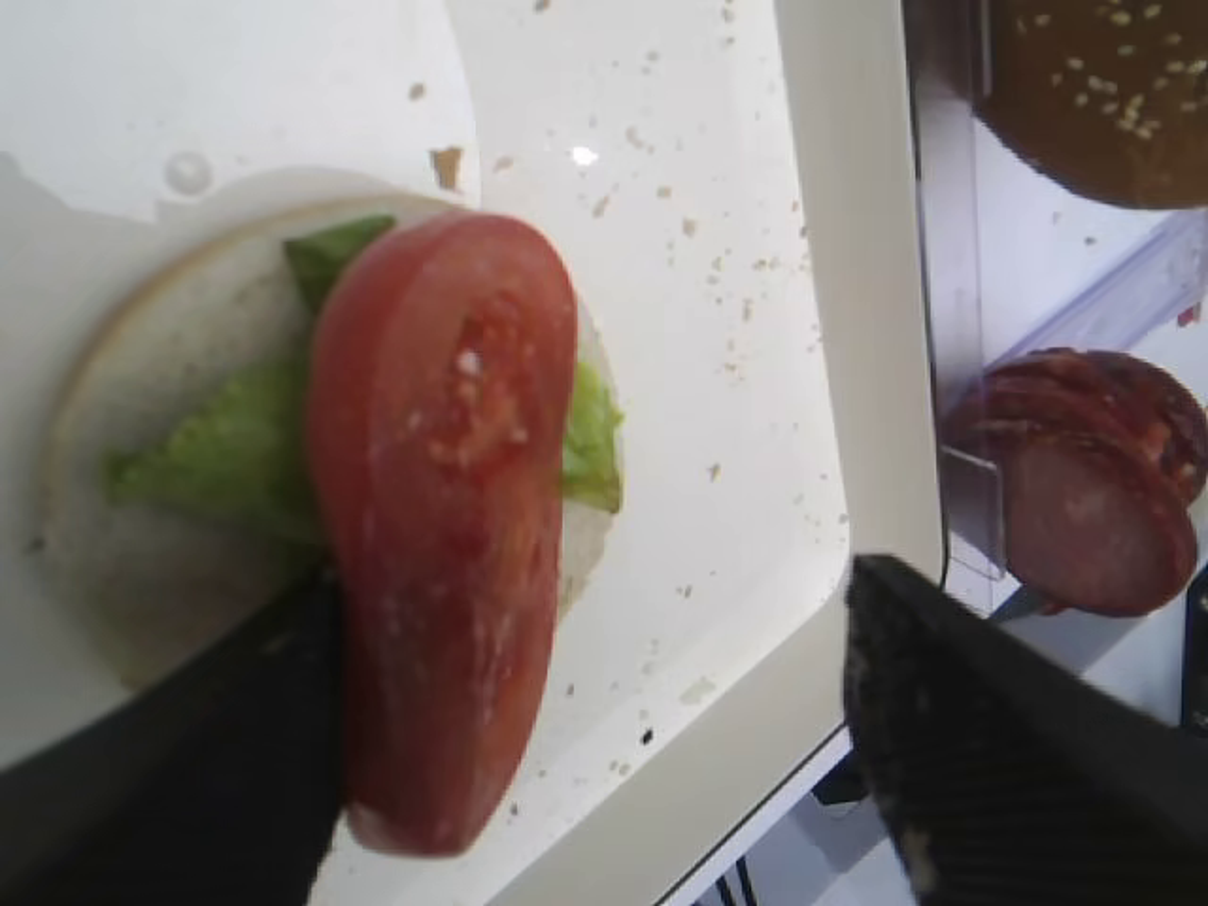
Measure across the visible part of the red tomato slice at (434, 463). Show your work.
Physical size ≈ 8.0 cm
Opposite edges: (406, 851), (453, 215)
Apparent size = √((453 - 406)² + (851 - 215)²) = 638 px
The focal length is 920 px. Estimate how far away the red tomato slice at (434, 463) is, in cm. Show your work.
Distance from the camera = focal length × physical size / apparent size = 920 × 8.0 / 638 = 11.5 cm
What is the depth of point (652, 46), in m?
0.170
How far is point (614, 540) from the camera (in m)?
0.203
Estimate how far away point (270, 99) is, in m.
0.134
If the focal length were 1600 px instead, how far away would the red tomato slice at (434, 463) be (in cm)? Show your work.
Distance from the camera = focal length × physical size / apparent size = 1600 × 8.0 / 638 = 20.1 cm
